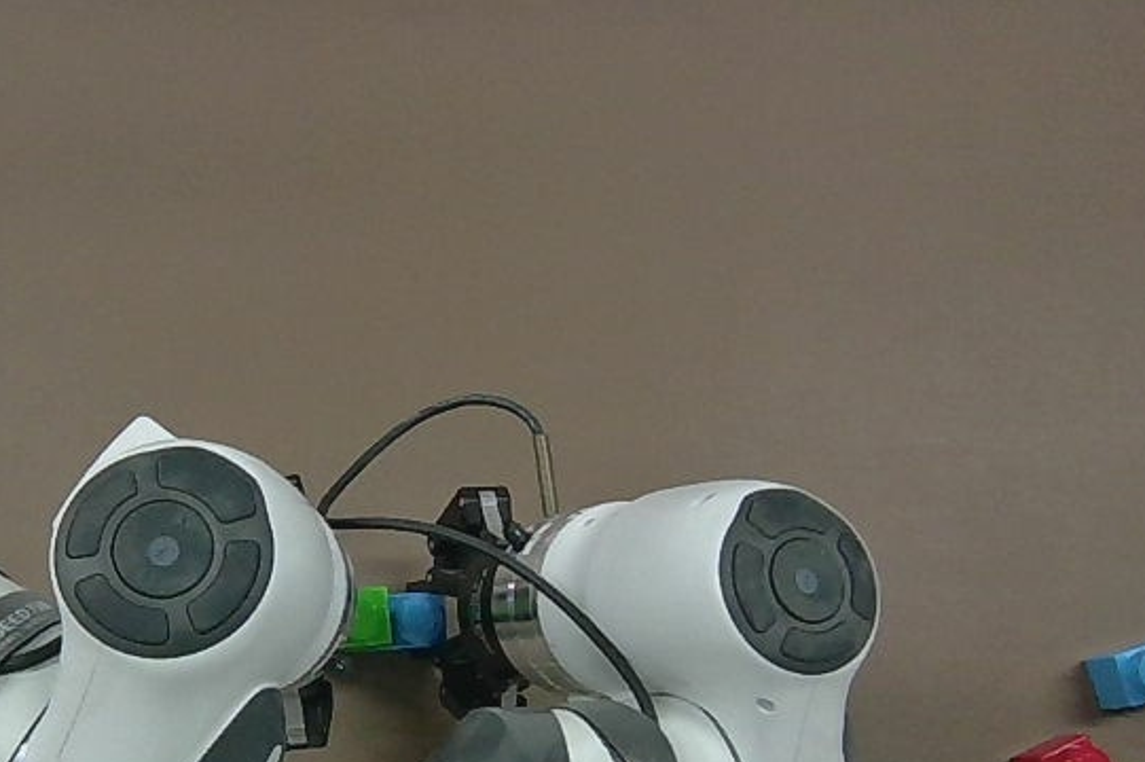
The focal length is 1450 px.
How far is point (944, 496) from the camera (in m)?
0.87
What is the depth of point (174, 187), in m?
0.89
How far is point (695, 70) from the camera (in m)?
0.89
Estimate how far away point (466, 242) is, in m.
0.88
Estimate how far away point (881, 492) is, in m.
0.86
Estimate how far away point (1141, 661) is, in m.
0.81
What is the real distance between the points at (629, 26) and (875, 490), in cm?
32.3
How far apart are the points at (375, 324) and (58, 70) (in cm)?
25.2
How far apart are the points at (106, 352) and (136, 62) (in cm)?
18.3
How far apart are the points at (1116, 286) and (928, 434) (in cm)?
14.8
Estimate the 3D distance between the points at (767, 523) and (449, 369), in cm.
38.1
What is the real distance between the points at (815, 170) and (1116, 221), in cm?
18.5
